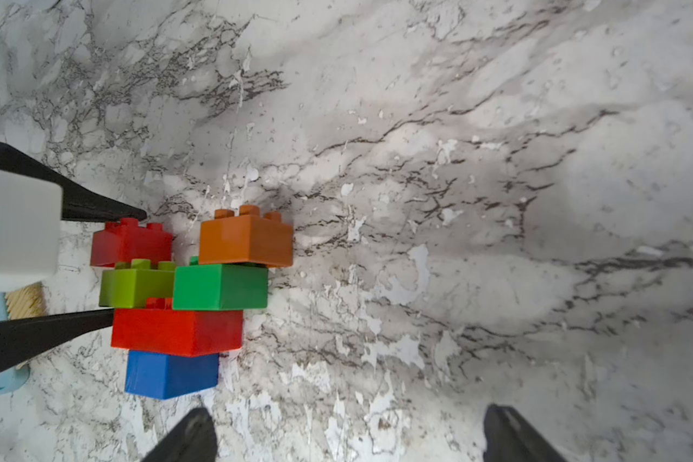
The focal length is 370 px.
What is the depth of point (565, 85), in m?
0.135
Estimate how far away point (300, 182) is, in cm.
18.8
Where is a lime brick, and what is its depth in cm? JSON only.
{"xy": [133, 283], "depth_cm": 18.7}
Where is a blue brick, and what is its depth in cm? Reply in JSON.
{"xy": [162, 376], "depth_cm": 17.2}
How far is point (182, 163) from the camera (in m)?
0.237
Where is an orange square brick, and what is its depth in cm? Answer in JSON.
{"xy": [249, 237], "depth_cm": 15.6}
